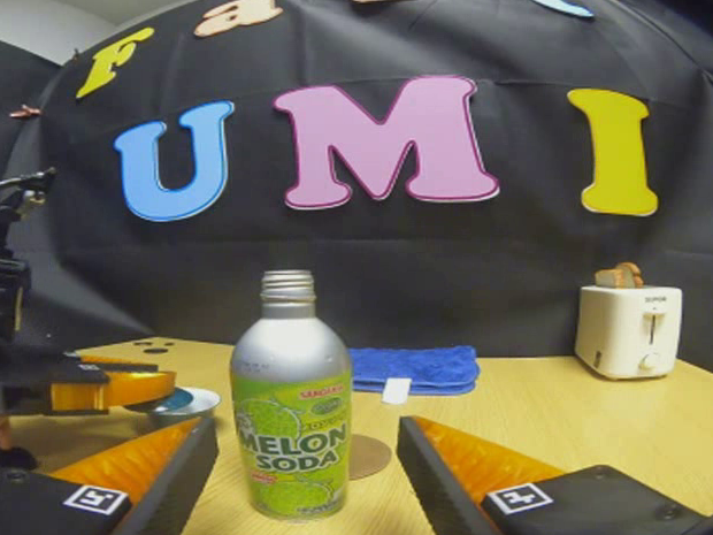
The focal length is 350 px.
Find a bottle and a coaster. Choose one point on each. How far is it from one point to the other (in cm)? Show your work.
Bottle: at (288, 362), depth ≈ 16.8 cm
Coaster: at (369, 457), depth ≈ 26.8 cm
Difference across the image ≈ 13.0 cm
Depth difference = 26.8 - 16.8 = 10.0 cm
Straight-line distance = √(difference across the image² + depth difference²) = √(13.0² + 10.0²) = 16.4 cm
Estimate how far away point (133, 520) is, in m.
0.06
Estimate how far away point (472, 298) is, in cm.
54.3
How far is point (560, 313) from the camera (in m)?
0.50
